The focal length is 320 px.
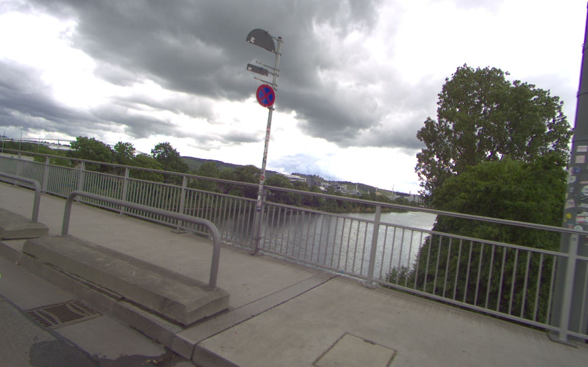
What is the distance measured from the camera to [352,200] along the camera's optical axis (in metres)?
5.17

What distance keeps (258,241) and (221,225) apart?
43.5 inches

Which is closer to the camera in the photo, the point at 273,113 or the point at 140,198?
the point at 273,113

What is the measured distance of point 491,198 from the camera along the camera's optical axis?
43.1 ft

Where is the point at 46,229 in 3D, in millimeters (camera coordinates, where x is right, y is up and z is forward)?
(-4206, -752, 5390)

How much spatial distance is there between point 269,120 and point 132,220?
4855 mm

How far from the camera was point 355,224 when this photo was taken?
5.14 meters

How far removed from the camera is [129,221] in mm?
8070

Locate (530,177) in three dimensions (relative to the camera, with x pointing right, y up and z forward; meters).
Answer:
(9.47, 0.22, 12.56)

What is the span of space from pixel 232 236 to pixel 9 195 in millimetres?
8622

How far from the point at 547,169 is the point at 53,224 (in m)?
15.8

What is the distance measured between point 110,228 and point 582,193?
8310 millimetres

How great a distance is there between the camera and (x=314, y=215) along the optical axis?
18.3ft

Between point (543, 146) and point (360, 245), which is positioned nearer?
point (360, 245)

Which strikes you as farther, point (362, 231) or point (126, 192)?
point (126, 192)

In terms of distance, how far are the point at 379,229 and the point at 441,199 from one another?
36.4 ft

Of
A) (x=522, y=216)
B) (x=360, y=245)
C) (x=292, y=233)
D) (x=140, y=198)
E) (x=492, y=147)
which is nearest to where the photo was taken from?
(x=360, y=245)

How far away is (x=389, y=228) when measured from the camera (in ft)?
16.0

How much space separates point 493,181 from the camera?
13203 millimetres

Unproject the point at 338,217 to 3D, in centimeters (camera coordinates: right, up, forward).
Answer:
(74, -56, 529)

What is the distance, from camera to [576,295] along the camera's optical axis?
3701mm

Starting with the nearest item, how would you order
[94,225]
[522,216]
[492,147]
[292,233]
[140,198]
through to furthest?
1. [292,233]
2. [94,225]
3. [140,198]
4. [522,216]
5. [492,147]

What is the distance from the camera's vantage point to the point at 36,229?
529cm
